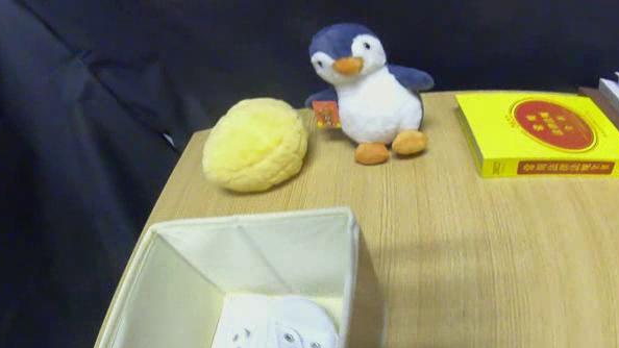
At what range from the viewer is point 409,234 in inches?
15.38

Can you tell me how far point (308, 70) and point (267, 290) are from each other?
0.588 m

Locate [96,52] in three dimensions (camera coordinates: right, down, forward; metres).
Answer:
(-0.561, -0.441, 0.781)

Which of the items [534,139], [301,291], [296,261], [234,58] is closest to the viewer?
[296,261]

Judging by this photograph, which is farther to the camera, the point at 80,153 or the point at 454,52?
the point at 80,153

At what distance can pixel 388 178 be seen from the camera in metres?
0.471

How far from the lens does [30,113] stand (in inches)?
26.63

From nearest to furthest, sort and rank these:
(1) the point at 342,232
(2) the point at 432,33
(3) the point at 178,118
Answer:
(1) the point at 342,232 → (2) the point at 432,33 → (3) the point at 178,118

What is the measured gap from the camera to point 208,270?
0.330 metres

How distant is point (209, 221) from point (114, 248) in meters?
0.795

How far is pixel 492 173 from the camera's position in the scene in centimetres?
41.1

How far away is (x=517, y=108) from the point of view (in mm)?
455

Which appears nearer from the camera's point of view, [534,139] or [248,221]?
[248,221]

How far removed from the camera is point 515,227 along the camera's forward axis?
1.153 ft

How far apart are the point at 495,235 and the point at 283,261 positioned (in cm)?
24.8

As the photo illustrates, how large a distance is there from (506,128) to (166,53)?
0.792m

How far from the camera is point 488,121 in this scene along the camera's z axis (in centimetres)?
45.1

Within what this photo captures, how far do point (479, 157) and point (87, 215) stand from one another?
3.089 feet

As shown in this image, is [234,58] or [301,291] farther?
[234,58]

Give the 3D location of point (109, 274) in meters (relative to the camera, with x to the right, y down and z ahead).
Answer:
(-0.591, 0.317, 0.846)

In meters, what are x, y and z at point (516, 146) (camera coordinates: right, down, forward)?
(0.274, -0.060, 0.398)

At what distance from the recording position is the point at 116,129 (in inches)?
33.85

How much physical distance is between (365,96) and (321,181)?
0.157m
